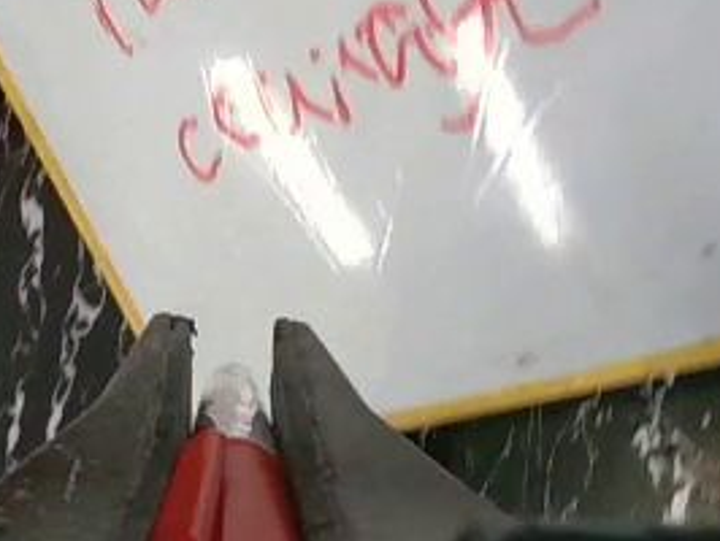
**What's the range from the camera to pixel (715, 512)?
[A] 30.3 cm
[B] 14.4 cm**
[A]

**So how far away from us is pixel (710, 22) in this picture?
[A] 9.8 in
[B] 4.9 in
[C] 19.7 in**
[A]

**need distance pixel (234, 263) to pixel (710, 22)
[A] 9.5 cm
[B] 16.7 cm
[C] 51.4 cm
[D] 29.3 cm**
[B]

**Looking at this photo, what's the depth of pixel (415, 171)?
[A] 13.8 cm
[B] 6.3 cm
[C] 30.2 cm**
[C]

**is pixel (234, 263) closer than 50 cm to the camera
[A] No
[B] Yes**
[B]

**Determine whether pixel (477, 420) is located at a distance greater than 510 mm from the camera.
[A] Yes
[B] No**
[B]

